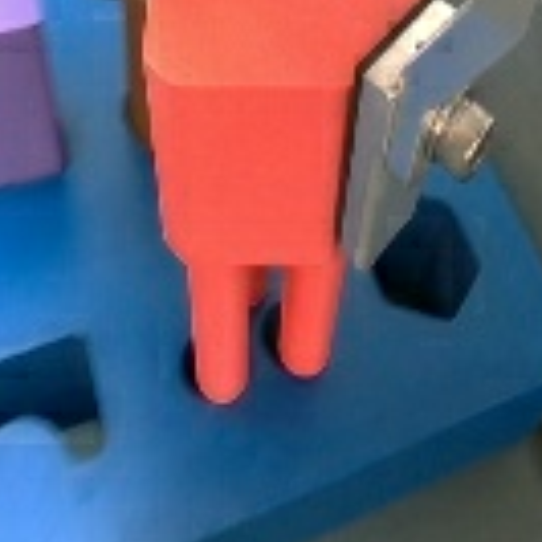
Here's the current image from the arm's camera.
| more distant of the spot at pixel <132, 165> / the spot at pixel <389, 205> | the spot at pixel <132, 165> |
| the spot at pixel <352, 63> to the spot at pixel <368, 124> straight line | 0.9 centimeters |
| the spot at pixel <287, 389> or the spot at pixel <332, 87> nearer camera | the spot at pixel <332, 87> |
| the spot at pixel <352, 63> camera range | 11.1 centimeters |
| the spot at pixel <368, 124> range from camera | 11.0 centimeters |
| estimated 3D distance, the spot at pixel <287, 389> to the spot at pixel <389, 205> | 8.3 centimeters |
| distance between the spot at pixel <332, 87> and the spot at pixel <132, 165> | 13.3 centimeters |
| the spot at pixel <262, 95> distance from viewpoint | 11.0 centimeters |
